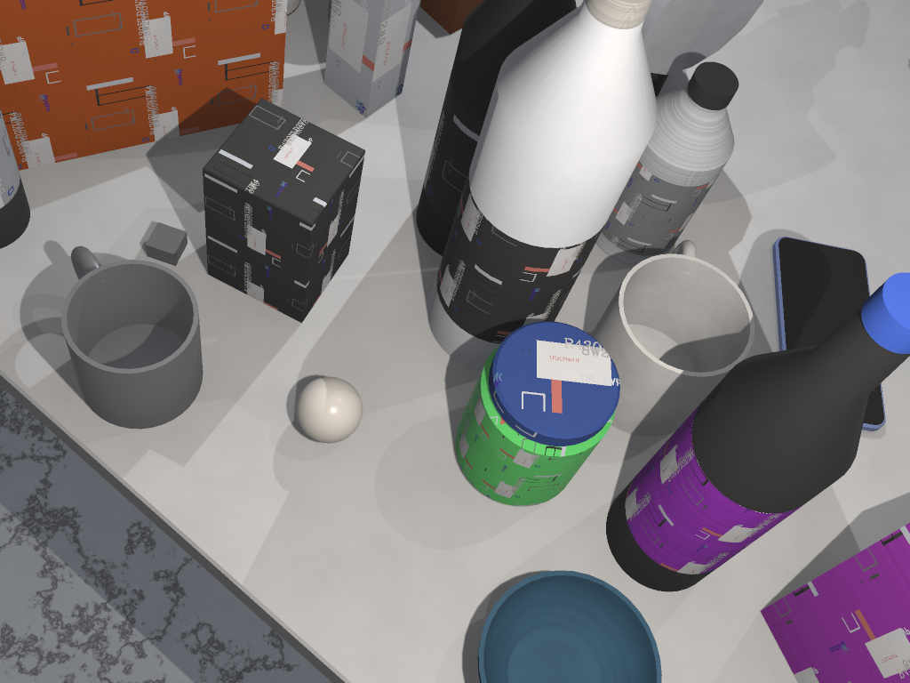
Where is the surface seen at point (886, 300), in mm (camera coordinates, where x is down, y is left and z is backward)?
(-17, -178, -421)

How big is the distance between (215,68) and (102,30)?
90 mm

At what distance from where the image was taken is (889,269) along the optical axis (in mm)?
833

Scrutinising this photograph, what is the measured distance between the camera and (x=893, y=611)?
21.54 inches

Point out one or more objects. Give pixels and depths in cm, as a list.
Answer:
- jar (537, 413): 58.3 cm
- bottle (544, 175): 53.4 cm

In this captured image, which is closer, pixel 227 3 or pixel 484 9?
pixel 484 9

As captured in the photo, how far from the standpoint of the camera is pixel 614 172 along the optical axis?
53.5cm

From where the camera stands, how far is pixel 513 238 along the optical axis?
585 millimetres

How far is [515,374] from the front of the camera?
0.593 meters

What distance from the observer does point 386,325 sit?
72.2 centimetres

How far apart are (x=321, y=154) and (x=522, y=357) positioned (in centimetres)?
17.9

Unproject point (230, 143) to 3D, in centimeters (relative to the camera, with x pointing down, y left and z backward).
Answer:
(-12.1, 13.7, -62.6)

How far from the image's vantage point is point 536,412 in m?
0.584

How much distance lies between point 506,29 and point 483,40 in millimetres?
17

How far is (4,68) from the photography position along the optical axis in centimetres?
64.5

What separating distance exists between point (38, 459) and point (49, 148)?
0.653 m

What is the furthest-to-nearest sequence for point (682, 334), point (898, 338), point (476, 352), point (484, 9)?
point (682, 334), point (476, 352), point (484, 9), point (898, 338)

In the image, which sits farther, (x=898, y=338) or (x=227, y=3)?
(x=227, y=3)
